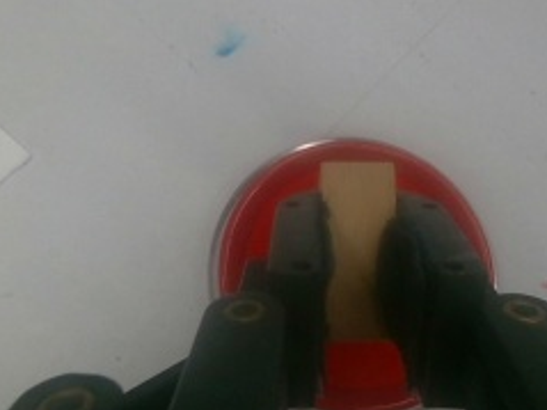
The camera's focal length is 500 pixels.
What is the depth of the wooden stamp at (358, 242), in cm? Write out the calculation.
Real size ≈ 3.5 cm
Edges: (358, 163), (358, 342)
Size in pixels = 342 − 163 = 179 px
Distance = focal length × real size / size in pixels = 500 × 3.5 / 179 = 9.8 cm
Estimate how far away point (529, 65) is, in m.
0.181
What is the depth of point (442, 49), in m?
0.178
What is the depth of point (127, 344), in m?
0.136
